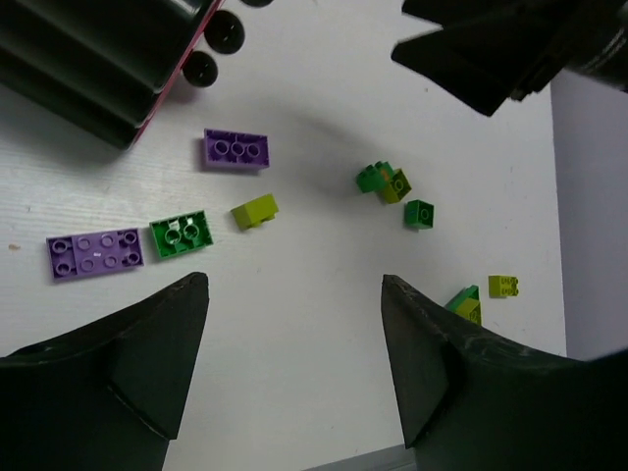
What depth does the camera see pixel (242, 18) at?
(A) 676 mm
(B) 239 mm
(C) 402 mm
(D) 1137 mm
C
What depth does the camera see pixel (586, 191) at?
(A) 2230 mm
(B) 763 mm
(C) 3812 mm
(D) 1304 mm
B
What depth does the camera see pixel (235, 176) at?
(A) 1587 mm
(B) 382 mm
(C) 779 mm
B
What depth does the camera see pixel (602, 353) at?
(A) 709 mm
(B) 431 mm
A
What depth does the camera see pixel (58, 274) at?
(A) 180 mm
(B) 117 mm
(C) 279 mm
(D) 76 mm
C
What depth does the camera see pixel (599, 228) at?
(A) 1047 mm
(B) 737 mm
B
